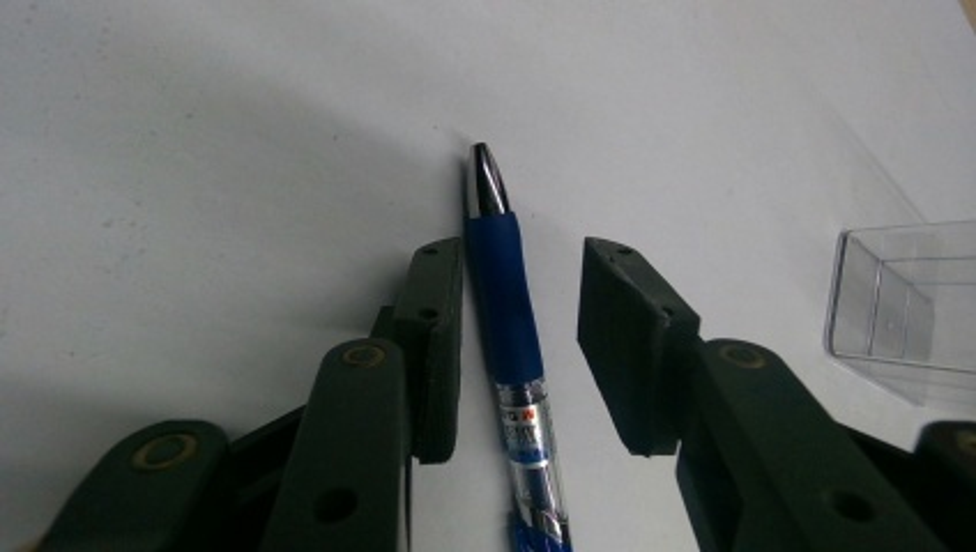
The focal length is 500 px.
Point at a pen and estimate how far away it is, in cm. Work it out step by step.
Position in the image: (493, 238)
Opposite edges: (487, 352), (537, 345)
Size in the image = sqrt((537 - 487)^2 + (352 - 345)^2) = 50 px
Real size: about 1.2 cm
Distance = focal length * real size / size in the image = 500 * 1.2 / 50 = 12.0 cm
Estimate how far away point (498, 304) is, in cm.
11.6
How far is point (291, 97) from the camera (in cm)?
9.8
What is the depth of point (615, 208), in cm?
14.9
